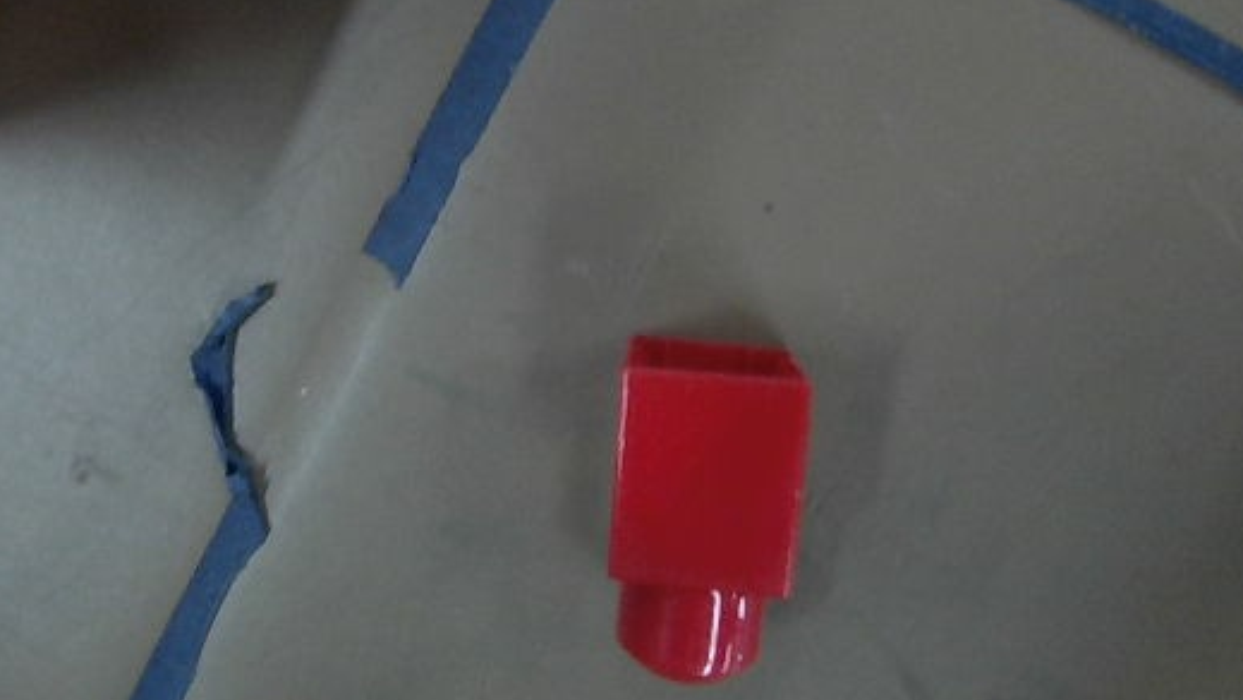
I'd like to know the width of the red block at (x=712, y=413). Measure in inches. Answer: Looks like 1.2 inches.
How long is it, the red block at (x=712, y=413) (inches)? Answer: Around 2.4 inches long.
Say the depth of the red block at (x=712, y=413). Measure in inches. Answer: Approximately 7.1 inches.
